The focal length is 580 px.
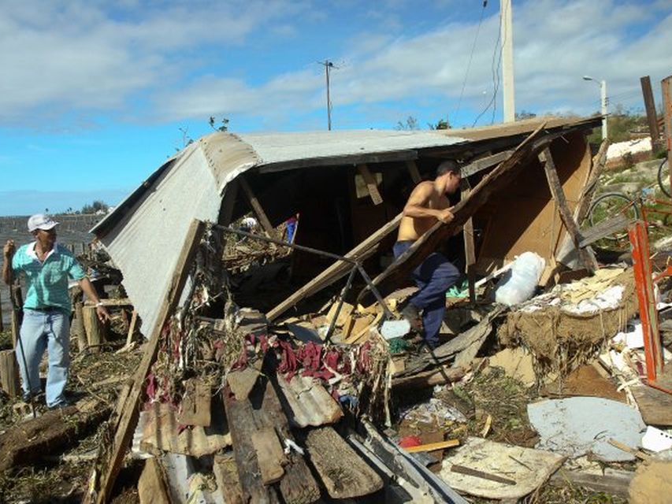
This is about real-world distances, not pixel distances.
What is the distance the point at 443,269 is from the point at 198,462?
10.2 feet

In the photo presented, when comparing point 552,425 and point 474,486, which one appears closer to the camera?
point 474,486

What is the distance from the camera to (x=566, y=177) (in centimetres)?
793

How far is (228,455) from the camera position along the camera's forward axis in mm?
3639

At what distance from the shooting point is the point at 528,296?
6854mm

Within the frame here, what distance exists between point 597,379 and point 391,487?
106 inches

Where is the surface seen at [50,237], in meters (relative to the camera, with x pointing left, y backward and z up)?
(2.87, -5.74, 0.15)

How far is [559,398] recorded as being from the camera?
5.12 m

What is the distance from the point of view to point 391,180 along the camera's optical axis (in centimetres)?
840

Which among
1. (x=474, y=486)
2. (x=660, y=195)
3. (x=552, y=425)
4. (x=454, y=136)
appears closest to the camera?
(x=474, y=486)

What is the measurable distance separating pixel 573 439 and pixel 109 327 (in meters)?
7.32

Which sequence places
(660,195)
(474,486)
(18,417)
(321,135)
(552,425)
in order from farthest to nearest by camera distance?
1. (660,195)
2. (321,135)
3. (18,417)
4. (552,425)
5. (474,486)

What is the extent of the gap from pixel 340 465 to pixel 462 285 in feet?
16.3

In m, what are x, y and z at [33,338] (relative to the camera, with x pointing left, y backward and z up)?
(3.06, -5.78, -0.87)

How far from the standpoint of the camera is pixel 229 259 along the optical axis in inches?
474

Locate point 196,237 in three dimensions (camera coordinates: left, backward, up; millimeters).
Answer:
(864, -3550, 90)

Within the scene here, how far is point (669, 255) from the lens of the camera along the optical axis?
800 centimetres

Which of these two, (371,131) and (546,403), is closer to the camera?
(546,403)

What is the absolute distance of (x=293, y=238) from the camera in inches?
413

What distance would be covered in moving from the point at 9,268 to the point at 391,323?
13.0ft

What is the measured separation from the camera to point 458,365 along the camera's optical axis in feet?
19.1

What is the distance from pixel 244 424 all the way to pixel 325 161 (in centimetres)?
295

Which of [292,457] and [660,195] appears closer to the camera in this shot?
[292,457]
